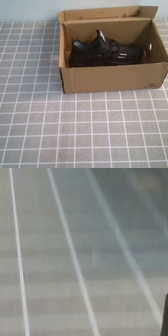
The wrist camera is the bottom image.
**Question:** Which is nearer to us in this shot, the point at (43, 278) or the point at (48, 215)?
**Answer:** point at (43, 278)

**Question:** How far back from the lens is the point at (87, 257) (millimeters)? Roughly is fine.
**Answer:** 436

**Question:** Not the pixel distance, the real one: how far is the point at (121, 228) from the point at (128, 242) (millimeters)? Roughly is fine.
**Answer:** 27

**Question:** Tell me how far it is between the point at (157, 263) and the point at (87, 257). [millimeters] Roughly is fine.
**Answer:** 60

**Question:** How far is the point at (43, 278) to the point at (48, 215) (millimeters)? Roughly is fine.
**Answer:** 114

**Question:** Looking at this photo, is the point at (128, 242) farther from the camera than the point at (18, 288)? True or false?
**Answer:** True.

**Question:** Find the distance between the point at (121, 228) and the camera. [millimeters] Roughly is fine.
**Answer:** 485

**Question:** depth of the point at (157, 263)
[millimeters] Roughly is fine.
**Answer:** 434

